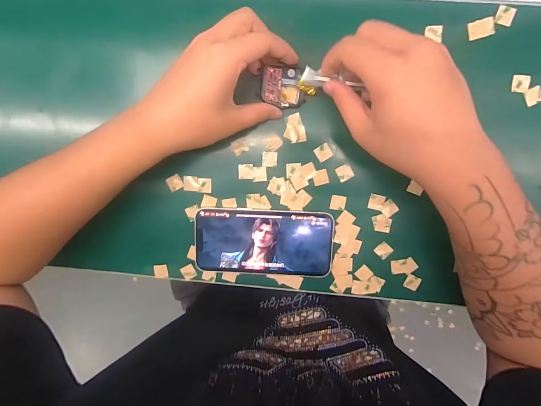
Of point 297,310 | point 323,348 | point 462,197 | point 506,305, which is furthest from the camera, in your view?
point 297,310

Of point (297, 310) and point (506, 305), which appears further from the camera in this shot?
point (297, 310)

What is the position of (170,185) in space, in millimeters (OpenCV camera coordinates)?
(-107, -19, 315)

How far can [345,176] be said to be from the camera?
302 millimetres

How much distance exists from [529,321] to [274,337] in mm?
222

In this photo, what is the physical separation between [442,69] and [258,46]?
13.5cm

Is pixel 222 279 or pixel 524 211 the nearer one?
pixel 524 211

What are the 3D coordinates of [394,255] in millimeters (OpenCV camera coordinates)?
(133, 56, 315)

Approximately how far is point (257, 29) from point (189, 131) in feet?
0.35

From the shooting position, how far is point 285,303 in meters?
0.34

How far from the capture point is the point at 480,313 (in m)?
0.27

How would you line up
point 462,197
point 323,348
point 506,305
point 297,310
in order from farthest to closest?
1. point 297,310
2. point 323,348
3. point 506,305
4. point 462,197

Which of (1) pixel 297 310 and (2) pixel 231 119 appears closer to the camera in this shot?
(2) pixel 231 119

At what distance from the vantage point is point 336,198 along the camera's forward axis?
307 mm

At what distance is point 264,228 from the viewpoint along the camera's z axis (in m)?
0.31

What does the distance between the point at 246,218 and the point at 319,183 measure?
0.08m

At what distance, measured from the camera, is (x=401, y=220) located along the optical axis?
1.010 ft

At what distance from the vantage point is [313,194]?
0.31 meters

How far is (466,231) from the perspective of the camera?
22.6 centimetres

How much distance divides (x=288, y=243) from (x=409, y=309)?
103.8 cm

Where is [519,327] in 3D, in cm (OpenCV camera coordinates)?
(20.8, 10.4, 24.6)

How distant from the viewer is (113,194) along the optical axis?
0.924 feet

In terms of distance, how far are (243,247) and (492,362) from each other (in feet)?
0.92
